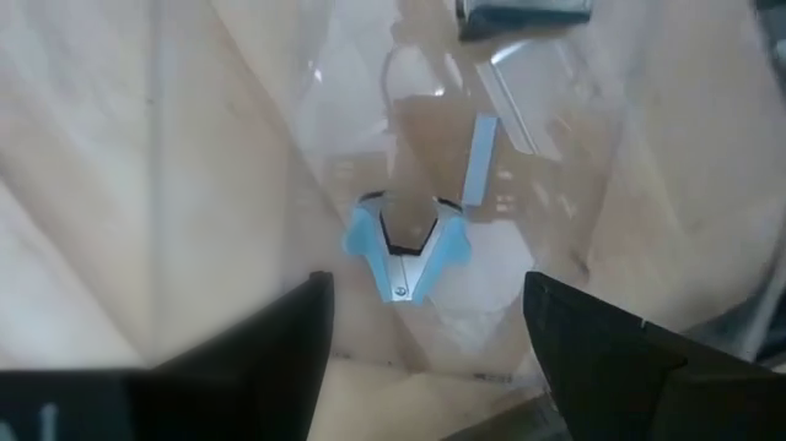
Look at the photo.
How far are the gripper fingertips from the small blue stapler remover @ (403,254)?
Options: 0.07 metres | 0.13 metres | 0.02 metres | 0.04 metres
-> 0.07 metres
